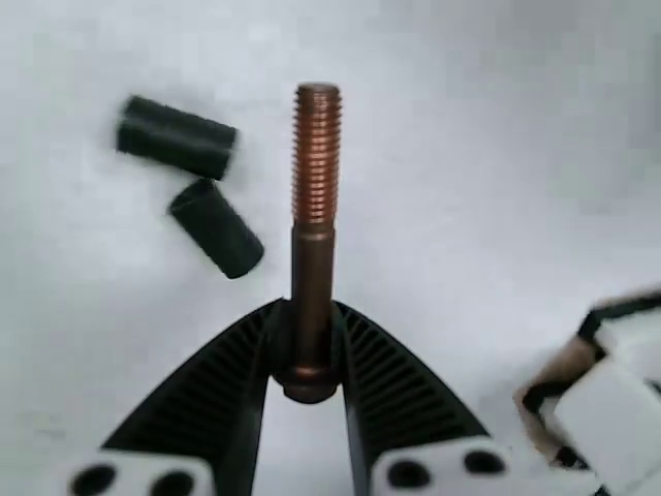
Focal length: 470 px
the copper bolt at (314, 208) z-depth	108 mm
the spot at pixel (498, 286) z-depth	209 mm
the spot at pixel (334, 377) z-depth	119 mm
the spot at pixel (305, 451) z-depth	243 mm
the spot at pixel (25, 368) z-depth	191 mm
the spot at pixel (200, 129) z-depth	143 mm
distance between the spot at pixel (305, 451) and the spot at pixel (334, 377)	144 mm
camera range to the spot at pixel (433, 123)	167 mm
